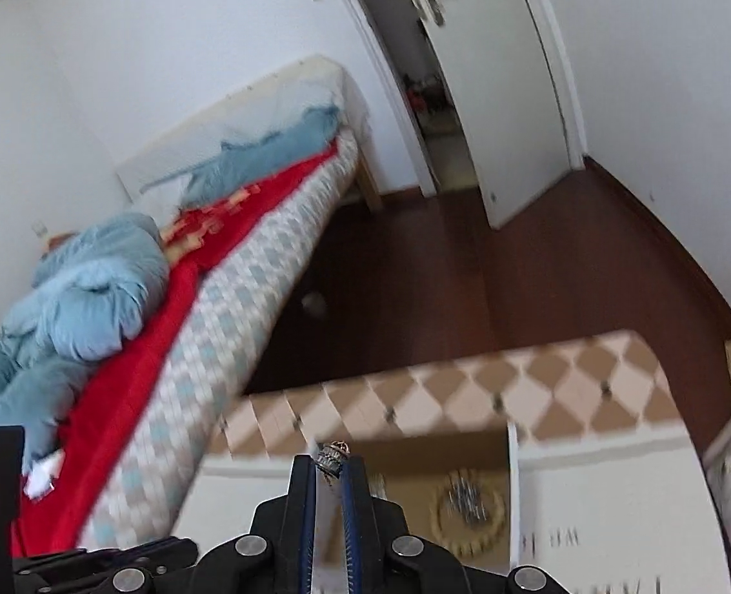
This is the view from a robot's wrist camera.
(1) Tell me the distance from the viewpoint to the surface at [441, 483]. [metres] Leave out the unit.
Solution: 0.337
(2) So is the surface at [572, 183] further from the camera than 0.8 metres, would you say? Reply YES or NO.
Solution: YES.
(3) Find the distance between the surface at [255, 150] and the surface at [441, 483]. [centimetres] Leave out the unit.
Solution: 184.5
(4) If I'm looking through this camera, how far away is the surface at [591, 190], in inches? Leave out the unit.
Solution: 65.4
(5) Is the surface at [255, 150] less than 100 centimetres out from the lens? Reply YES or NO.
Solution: NO.
